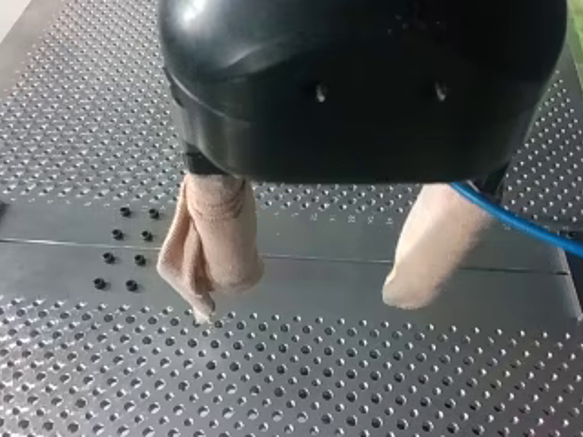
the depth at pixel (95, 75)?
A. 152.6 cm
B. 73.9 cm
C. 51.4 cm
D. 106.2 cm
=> B.
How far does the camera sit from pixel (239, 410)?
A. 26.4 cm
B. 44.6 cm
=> B.
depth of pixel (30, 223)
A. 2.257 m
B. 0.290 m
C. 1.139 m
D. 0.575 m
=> D.
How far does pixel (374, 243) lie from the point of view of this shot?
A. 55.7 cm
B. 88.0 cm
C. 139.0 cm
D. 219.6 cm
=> A.
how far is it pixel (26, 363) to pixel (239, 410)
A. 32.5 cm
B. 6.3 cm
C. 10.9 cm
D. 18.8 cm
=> D.
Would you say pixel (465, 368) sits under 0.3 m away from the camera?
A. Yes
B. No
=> B.
